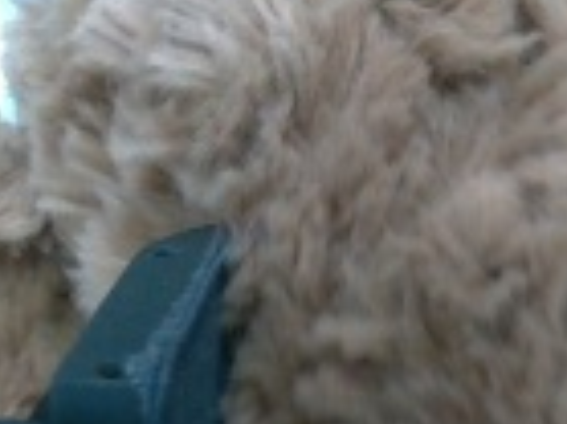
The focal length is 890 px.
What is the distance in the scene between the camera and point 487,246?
0.088m

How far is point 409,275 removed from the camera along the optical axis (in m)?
0.090

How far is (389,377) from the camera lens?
90mm

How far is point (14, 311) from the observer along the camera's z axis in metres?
0.130

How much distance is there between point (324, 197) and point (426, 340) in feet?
0.059

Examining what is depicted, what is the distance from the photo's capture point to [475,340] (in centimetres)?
8.8

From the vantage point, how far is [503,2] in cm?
9.0

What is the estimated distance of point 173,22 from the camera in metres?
0.099

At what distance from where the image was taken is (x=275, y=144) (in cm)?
9.5

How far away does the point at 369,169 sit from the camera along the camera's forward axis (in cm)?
9.2

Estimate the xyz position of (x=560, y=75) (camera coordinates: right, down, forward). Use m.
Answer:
(0.029, -0.014, 0.089)

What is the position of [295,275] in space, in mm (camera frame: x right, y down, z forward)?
(2, 7, 93)

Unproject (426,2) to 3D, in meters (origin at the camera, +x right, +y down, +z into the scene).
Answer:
(0.015, -0.022, 0.092)
